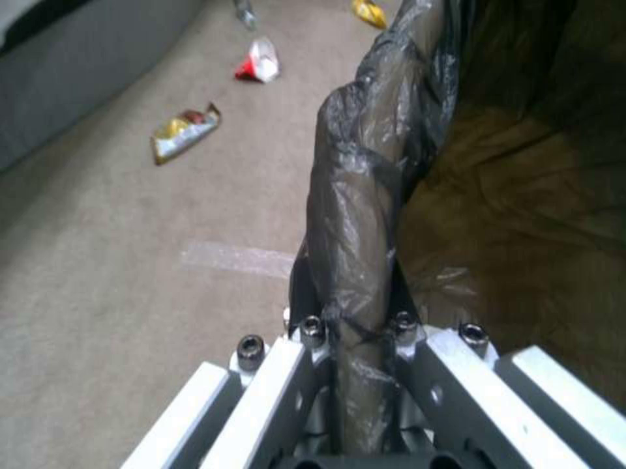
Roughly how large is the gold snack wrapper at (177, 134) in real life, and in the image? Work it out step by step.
Actual size ≈ 18.0 cm
Opposite edges: (154, 151), (216, 108)
Size in pixels = √((216 − 154)² + (151 − 108)²) = 75 px
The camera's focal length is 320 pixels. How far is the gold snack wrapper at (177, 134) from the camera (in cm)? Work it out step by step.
Depth = focal length × actual size ÷ size in pixels = 320 × 18.0 ÷ 75 = 76.8 cm
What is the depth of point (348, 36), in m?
1.178
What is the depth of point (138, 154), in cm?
73.4
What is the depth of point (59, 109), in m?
0.712
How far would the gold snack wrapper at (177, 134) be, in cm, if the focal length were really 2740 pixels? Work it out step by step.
Depth = focal length × actual size ÷ size in pixels = 2740 × 18.0 ÷ 75 = 657.6 cm
